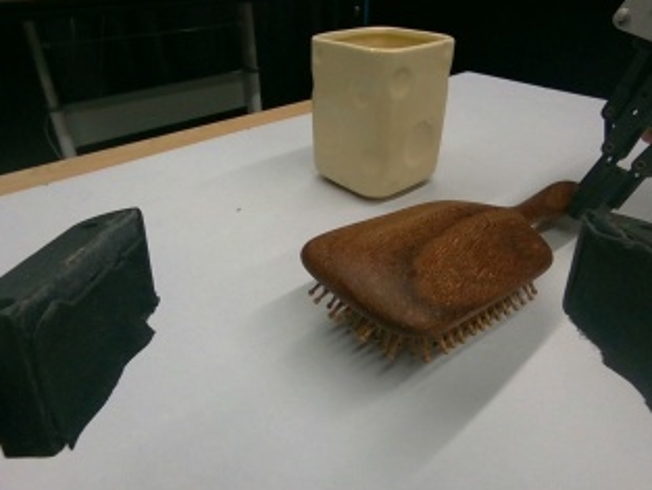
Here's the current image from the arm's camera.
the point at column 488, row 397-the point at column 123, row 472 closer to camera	point at column 123, row 472
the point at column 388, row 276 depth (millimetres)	199
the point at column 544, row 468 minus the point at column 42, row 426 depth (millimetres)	109
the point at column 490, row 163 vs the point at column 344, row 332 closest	point at column 344, row 332
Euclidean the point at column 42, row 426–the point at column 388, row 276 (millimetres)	152
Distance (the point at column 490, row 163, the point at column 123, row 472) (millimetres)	368
